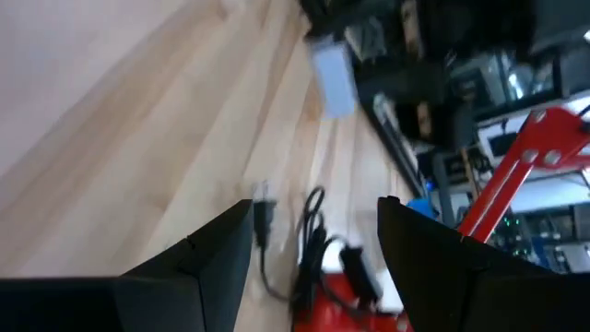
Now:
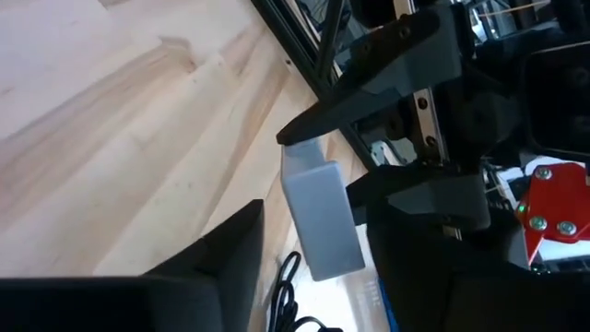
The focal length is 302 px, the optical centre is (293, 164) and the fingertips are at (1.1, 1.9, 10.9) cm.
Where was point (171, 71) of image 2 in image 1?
[207, 19]
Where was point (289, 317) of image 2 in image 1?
[320, 238]
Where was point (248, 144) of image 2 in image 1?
[275, 89]
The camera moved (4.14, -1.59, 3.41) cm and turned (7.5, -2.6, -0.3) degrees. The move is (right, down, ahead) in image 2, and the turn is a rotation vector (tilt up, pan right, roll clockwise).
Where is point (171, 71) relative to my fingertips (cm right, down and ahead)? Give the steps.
Same point in image 1: (207, 19)
Lens distortion: small
With the camera's turn undone = (207, 19) rotated by (-7.5, 2.6, 0.3) degrees = (226, 66)
Shift in x = 226 - 171 = 55 px
Pixels from centre = 226 - 293 = -67 px
Depth = (focal length * move right - pixels from centre * move ahead) / shift = (302 * 4.14 - (-67) * 3.41) / 55 = (1250.28 - (-228.47)) / 55 = 1478.75 / 55 = 26.9 cm
Right of the camera = (x - centre x) * depth / focal length = (171 - 293) * 26.9 / 302 = -10.9 cm
Down from the camera = (y - centre y) * depth / focal length = (71 - 164) * 26.9 / 302 = -8.3 cm
From the fingertips = (right, down, depth) - fingertips = (-10.9, -8.3, 26.9) - (1.1, 1.9, 10.9) = (-12.0, -10.2, 16.0) cm
If I closed now, would that point be between the fingertips? no
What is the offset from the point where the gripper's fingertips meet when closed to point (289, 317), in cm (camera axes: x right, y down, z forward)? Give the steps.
Same point in image 1: (320, 238)
Lens distortion: small
With the camera's turn undone = (320, 238) rotated by (-7.5, 2.6, 0.3) degrees = (335, 282)
Shift in x = 335 - 289 = 46 px
Pixels from centre = 335 - 293 = 42 px
Depth = (focal length * move right - pixels from centre * move ahead) / shift = (302 * 4.14 - 42 * 3.41) / 46 = (1250.28 - 143.22) / 46 = 1107.06 / 46 = 24.1 cm
Right of the camera = (x - centre x) * depth / focal length = (289 - 293) * 24.1 / 302 = -0.3 cm
Down from the camera = (y - centre y) * depth / focal length = (317 - 164) * 24.1 / 302 = 12.2 cm
From the fingertips = (right, down, depth) - fingertips = (-0.3, 12.2, 24.1) - (1.1, 1.9, 10.9) = (-1.4, 10.3, 13.2) cm
If I closed now, would that point be between the fingertips? no
